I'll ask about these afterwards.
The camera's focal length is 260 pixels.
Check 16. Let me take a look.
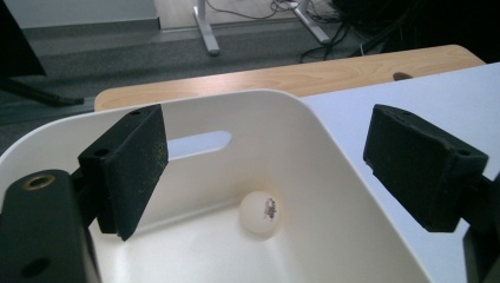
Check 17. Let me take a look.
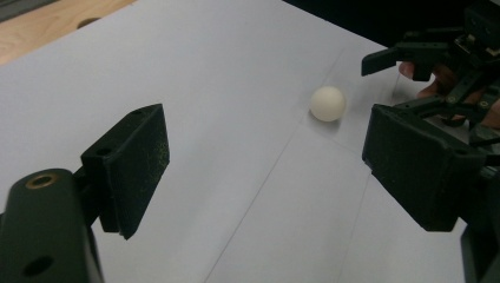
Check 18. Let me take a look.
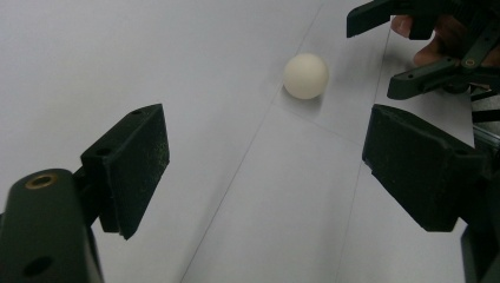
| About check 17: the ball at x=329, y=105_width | 1.5 inches |
